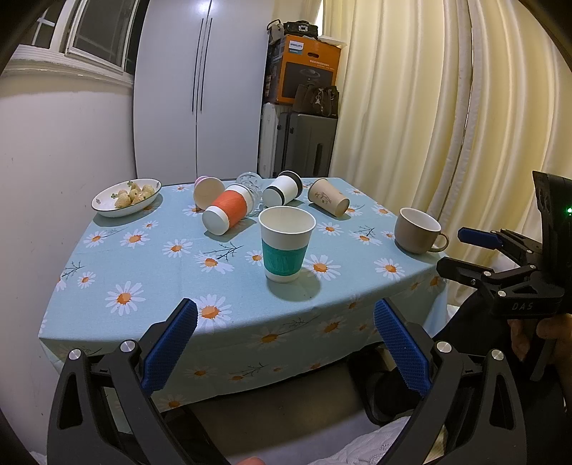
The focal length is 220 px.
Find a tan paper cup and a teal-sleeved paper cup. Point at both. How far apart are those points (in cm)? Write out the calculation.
Tan paper cup: at (322, 192), depth ≈ 50.6 cm
Teal-sleeved paper cup: at (290, 241), depth ≈ 26.7 cm
Difference across the image ≈ 13.5 cm
Depth difference = 50.6 - 26.7 = 23.9 cm
Total distance = √(difference across the image² + depth difference²) = √(13.5² + 23.9²) = 27.4 cm
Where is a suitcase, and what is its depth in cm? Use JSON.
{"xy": [304, 137], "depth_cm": 126.3}
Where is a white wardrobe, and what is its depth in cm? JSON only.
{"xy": [191, 144], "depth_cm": 145.6}
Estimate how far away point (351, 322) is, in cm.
35.1
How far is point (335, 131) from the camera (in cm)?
129.6
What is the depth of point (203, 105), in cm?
132.9
